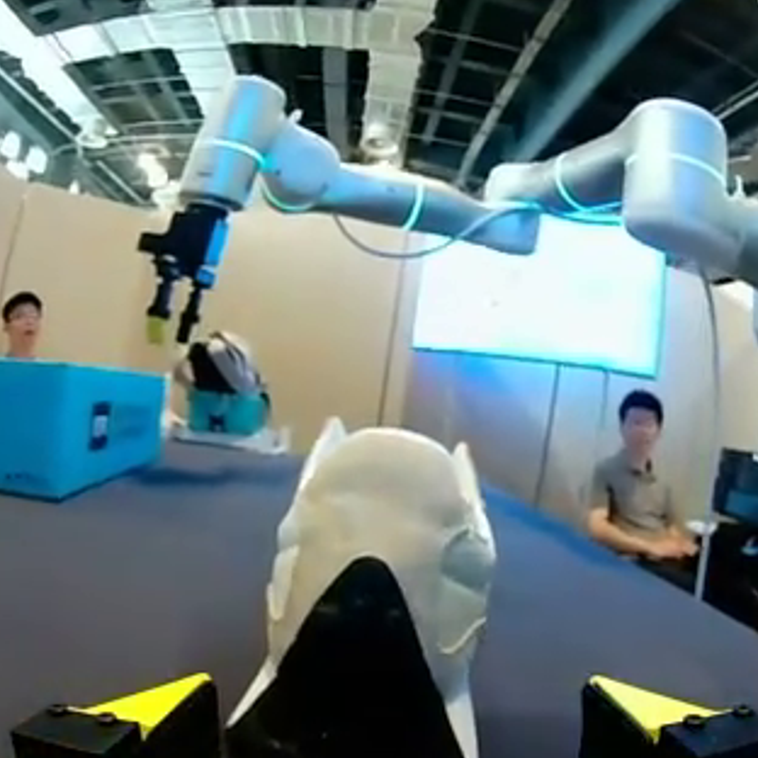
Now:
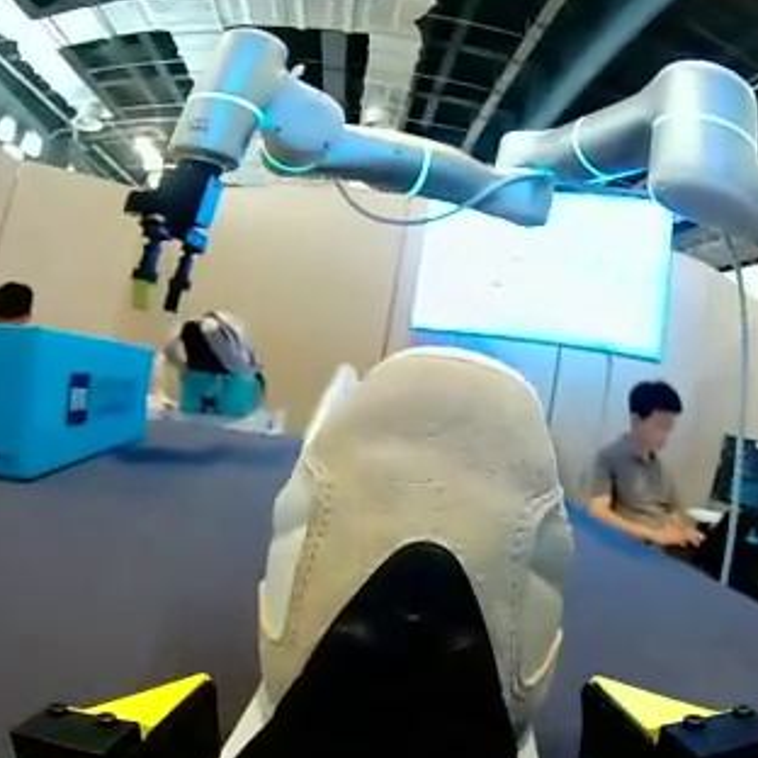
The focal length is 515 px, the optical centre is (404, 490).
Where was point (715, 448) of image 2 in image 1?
[713, 460]
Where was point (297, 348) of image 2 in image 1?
[302, 369]
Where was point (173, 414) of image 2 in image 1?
[182, 432]
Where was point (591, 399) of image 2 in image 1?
[589, 415]
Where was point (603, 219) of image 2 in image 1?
[592, 242]
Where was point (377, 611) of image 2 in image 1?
[341, 599]
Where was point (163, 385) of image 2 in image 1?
[172, 403]
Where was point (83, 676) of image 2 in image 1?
[127, 661]
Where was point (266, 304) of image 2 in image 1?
[270, 326]
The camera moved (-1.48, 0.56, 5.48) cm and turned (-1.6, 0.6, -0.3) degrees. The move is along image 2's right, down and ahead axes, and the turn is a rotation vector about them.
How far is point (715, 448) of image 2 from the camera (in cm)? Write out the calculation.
Same point in image 1: (713, 460)
Lens distortion: too large to triangulate
Depth by eye ~ 245.0 cm
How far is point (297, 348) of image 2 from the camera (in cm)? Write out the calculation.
Same point in image 1: (302, 369)
Lens distortion: small
Corrected for the turn = (302, 369) rotated by (1.6, -0.6, 0.3) degrees = (296, 353)
Parallax in y = 353 - 348 = 5 px, too small to triangulate
Depth by eye ~ 234.2 cm
